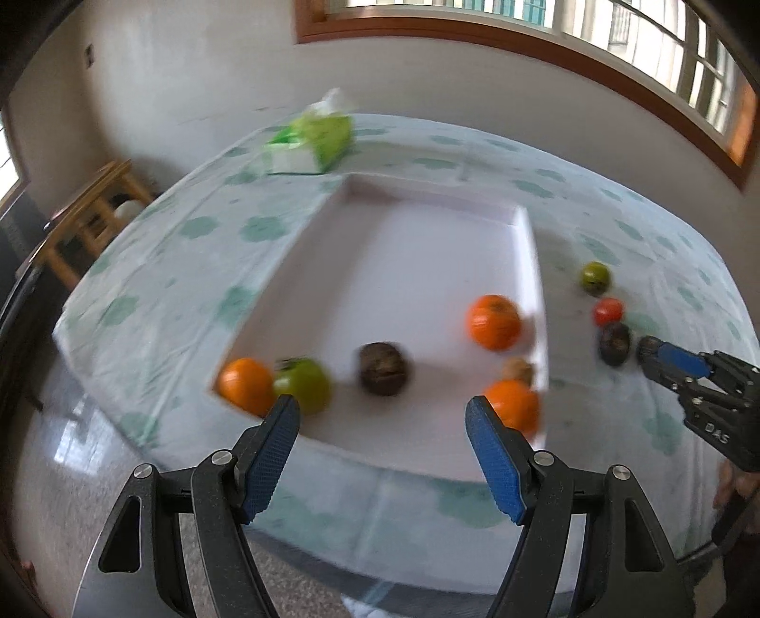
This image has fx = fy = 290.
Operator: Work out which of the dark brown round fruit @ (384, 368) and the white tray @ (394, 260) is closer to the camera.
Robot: The dark brown round fruit.
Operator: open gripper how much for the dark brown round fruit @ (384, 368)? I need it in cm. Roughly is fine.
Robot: 3 centimetres.
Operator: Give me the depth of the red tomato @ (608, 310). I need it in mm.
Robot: 208 millimetres.
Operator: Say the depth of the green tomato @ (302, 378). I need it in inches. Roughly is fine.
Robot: 6 inches.
